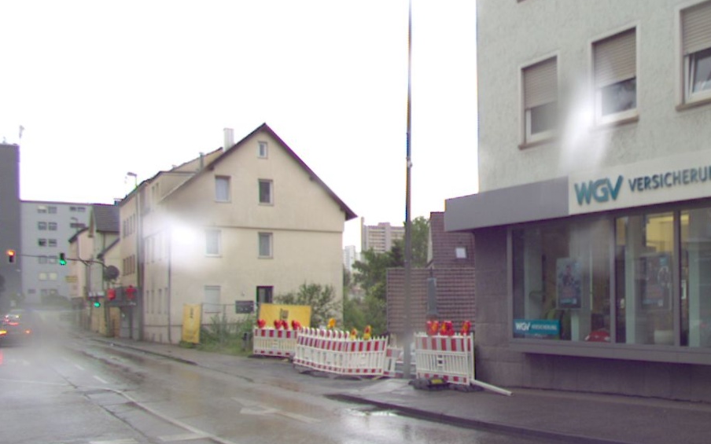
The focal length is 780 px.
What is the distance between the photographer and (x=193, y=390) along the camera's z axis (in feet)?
139

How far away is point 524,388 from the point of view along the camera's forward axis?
1445cm

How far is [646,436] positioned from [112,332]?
63.2 meters

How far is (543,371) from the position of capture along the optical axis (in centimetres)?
1403

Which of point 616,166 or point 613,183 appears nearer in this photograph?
point 613,183

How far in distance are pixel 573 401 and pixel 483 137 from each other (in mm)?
5859

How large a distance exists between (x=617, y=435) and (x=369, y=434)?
11.4 metres

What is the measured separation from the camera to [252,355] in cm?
2972

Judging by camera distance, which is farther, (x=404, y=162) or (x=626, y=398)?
(x=404, y=162)

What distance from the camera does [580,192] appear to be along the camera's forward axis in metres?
12.6

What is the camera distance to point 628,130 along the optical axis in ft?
41.4

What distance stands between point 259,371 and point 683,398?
16004mm

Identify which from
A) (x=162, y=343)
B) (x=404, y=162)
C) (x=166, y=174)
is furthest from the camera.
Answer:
(x=166, y=174)

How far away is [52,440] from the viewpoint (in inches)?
444

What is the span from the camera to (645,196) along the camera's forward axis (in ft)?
37.3

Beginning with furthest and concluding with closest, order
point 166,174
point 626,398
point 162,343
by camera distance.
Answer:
point 166,174, point 162,343, point 626,398

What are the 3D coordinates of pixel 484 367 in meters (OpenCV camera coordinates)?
(2.61, 2.86, 15.58)

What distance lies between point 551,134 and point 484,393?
16.2 feet

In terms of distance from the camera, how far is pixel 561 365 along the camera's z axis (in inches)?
537

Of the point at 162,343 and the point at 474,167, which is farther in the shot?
the point at 162,343

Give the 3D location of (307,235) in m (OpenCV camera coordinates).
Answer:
(-2.56, 0.76, 45.75)

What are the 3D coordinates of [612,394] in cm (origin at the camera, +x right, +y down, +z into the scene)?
(431, 282, 1259)

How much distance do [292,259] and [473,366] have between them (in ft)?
101
